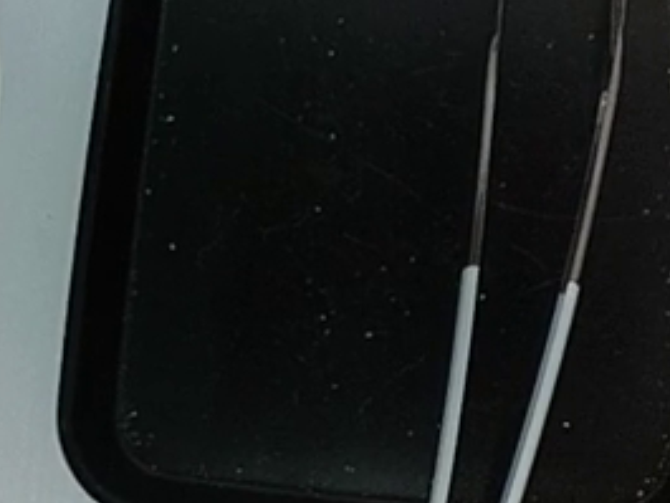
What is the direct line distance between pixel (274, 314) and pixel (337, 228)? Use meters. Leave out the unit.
0.040
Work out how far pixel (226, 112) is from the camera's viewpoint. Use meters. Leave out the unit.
0.340
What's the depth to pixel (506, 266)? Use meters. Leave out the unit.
0.319
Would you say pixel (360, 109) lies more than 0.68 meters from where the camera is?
no
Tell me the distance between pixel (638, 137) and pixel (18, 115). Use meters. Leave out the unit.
0.255
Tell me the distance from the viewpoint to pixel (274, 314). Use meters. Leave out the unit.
0.326
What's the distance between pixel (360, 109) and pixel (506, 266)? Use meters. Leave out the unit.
0.082
